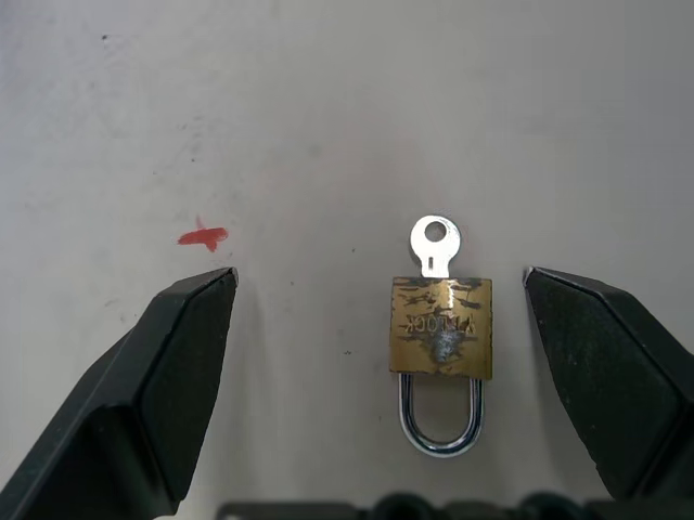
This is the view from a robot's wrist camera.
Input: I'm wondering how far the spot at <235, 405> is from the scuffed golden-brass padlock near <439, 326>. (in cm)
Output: roughly 5.4 centimeters
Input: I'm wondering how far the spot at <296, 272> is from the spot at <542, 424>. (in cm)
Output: roughly 6.6 centimeters
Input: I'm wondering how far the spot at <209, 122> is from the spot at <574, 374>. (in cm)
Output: roughly 11.5 centimeters
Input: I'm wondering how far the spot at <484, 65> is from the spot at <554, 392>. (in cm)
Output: roughly 8.2 centimeters
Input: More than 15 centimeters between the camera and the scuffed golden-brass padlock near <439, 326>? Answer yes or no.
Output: no
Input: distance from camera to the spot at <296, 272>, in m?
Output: The camera is 0.111 meters from the spot at <296, 272>.
